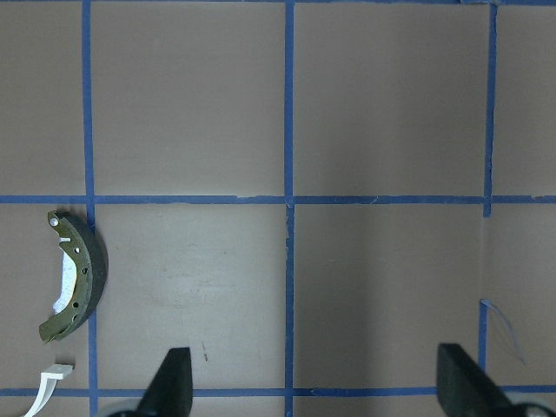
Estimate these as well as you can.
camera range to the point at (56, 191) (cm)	49
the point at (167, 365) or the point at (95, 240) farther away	point at (95, 240)
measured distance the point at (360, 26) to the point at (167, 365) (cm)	46
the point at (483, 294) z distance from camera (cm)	50
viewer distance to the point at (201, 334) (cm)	50
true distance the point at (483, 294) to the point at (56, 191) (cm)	54
